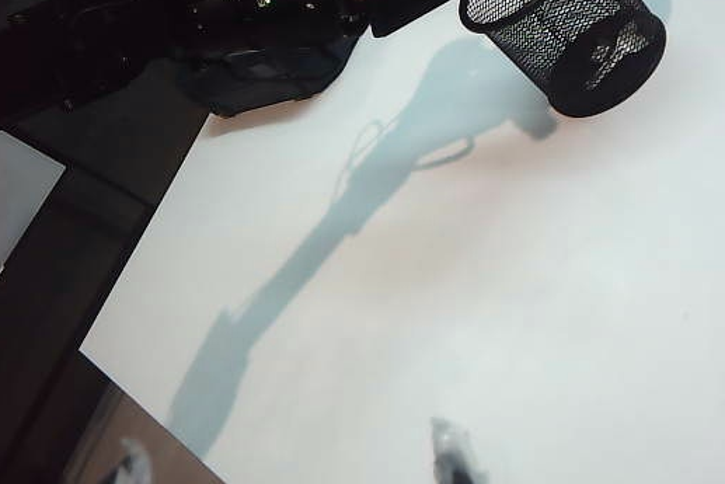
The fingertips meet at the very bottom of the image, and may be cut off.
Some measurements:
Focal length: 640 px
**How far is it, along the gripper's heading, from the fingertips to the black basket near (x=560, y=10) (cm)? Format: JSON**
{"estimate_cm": 31.2}

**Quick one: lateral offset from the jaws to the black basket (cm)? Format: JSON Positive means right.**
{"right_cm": 12.1}

